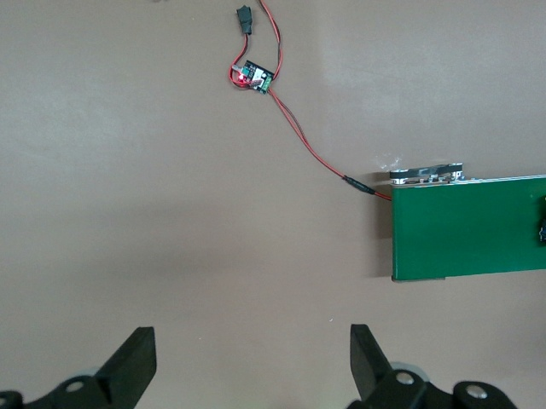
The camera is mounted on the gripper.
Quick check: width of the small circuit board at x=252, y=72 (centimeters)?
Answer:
roughly 3.3 cm
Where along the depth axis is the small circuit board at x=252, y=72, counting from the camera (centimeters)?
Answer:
Looks like 51.8 cm.
